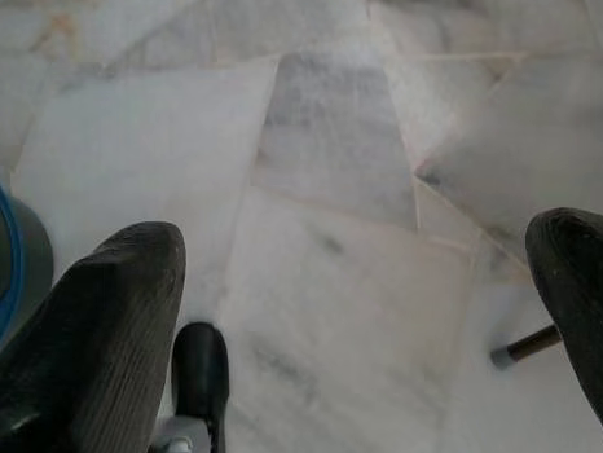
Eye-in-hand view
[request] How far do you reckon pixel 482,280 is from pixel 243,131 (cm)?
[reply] approximately 36.2 cm
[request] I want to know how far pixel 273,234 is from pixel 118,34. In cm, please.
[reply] approximately 32.8 cm
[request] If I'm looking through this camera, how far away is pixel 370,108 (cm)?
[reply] approximately 67.9 cm
